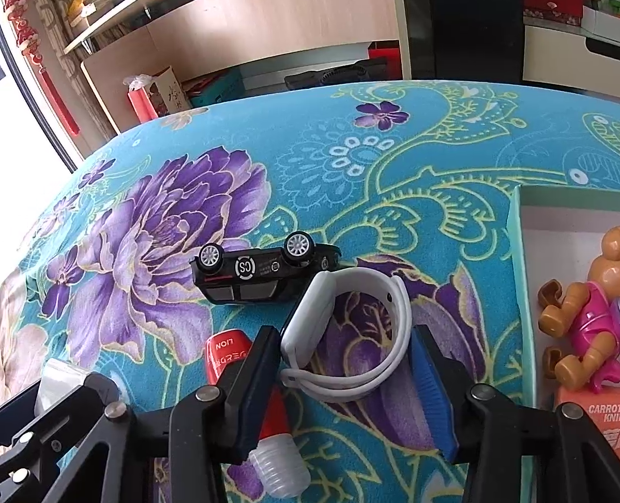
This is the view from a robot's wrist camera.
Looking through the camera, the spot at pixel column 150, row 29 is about 1150 mm away.
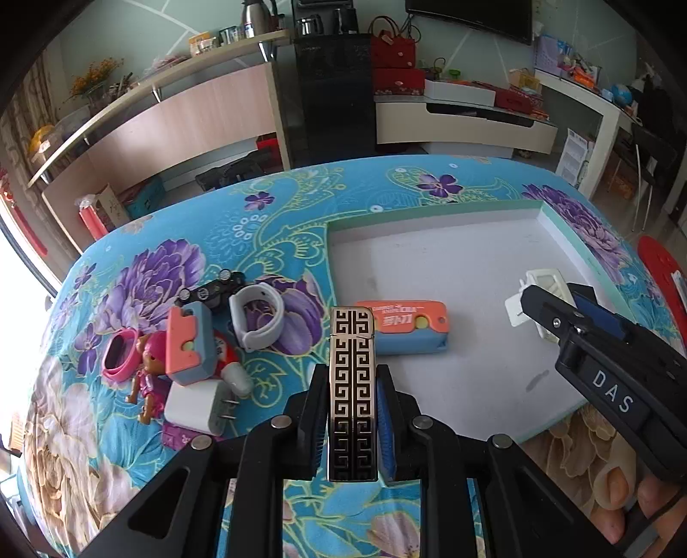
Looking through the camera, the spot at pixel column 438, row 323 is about 182 mm away.
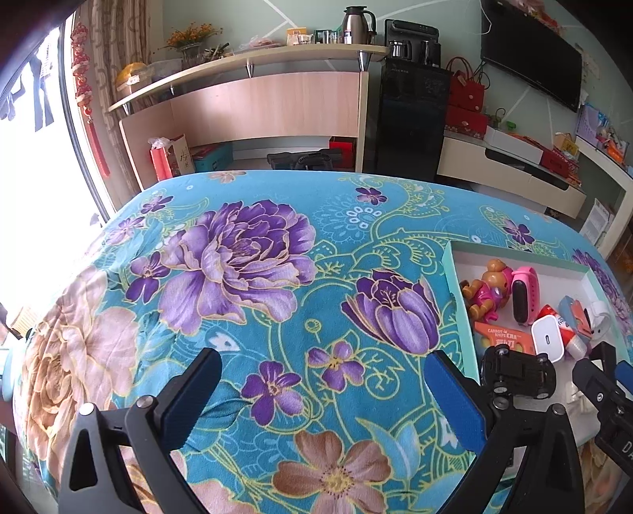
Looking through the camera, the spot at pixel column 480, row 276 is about 231 mm away.
